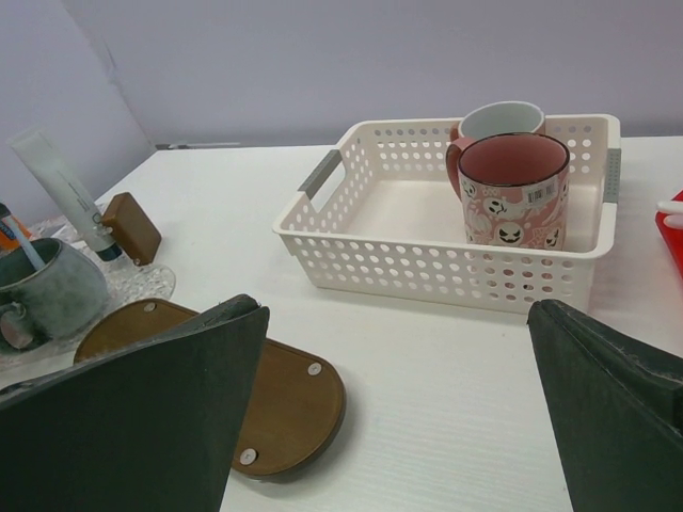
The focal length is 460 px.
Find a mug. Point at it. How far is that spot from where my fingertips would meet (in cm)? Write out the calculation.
Where the fingertips would meet: pixel (396, 310), depth ≈ 14.9 cm
Mug: pixel (53, 298), depth ≈ 46.3 cm
Forward = object depth − fingertip depth = 46.3 − 14.9 = 31.4 cm
Right of the fingertips ≈ -35.4 cm
Down from the fingertips ≈ 2.7 cm
Straight-line distance = √(forward² + right² + down²) = √(31.4² + (-35.4)² + 2.7²) = 47.4 cm
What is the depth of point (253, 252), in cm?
55.1
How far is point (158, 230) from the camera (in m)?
0.616
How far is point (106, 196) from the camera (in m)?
0.758
